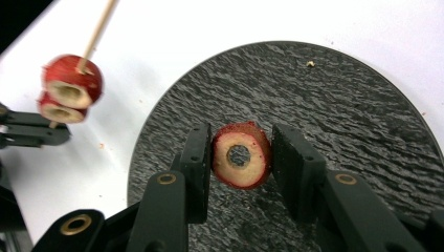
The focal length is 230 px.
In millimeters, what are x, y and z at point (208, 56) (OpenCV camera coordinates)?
(-13, -69, 226)

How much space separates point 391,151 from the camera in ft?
0.453

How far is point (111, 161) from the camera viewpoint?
0.745 feet

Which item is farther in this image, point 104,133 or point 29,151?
point 29,151

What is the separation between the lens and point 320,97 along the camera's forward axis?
0.164 meters

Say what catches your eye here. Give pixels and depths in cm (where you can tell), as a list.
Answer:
- cored red fruit ring (241, 161)
- black slate plate (339, 105): 15.7 cm

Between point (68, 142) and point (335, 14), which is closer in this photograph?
point (335, 14)

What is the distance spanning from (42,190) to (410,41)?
14.54 inches

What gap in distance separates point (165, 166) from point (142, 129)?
0.038 m

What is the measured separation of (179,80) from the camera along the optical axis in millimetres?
199

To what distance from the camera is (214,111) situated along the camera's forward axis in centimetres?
19.1

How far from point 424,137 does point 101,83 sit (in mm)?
201

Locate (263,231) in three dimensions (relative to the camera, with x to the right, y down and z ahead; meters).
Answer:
(0.029, 0.072, 0.155)

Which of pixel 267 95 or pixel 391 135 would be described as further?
pixel 267 95

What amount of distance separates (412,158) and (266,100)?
3.86 inches

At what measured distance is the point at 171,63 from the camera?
0.239 m

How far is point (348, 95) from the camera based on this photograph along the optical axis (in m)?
0.155

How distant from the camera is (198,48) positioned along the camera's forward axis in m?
0.233
